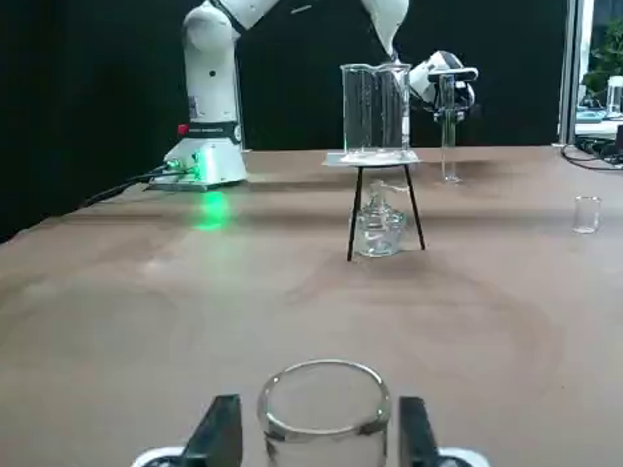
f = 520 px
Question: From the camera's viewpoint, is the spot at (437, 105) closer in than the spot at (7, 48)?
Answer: No

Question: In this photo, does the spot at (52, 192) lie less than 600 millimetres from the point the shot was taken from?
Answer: No

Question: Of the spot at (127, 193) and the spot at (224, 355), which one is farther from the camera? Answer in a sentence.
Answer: It's the spot at (127, 193).

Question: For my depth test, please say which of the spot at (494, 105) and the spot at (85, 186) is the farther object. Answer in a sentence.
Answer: The spot at (494, 105) is farther.

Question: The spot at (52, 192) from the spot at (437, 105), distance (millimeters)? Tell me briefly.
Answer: Approximately 880 millimetres.

